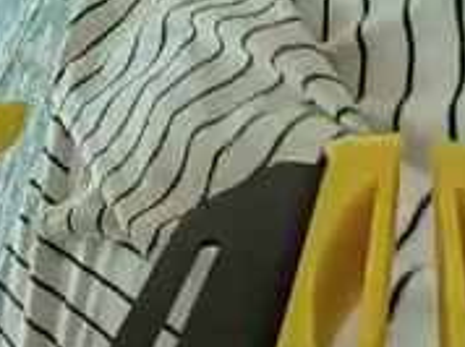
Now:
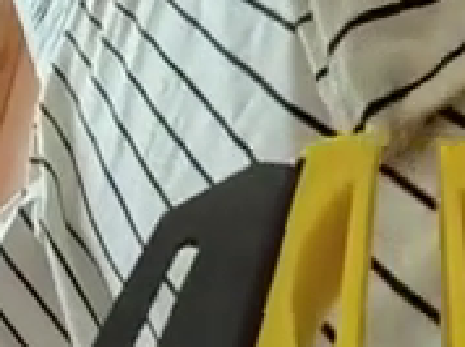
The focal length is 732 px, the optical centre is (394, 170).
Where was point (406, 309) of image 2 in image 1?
out of view
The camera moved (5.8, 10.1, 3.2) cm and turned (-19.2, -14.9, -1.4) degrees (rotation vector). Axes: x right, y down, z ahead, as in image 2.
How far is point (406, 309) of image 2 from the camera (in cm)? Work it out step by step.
Same point in image 1: out of view, so can't triangulate
Depth ≈ 21.0 cm
